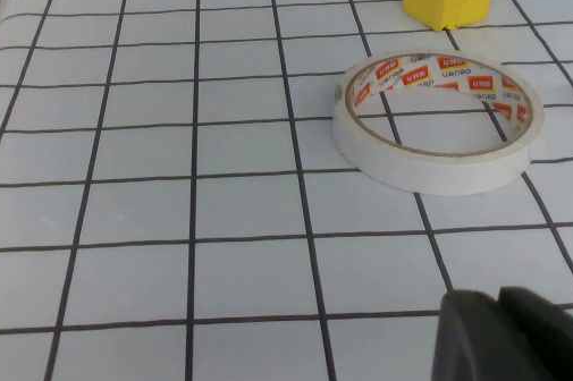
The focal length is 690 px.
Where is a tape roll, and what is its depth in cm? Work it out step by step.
Location: (413, 169)
Opposite edges: (334, 112), (540, 132)
Size in pixels = √((540 - 334)² + (132 - 112)²) = 207 px
Physical size ≈ 9.2 cm
Distance from the camera = focal length · physical size / size in pixels = 690 · 9.2 / 207 = 30.7 cm
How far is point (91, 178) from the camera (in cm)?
33.1
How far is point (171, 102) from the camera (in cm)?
37.8
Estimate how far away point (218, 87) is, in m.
0.387
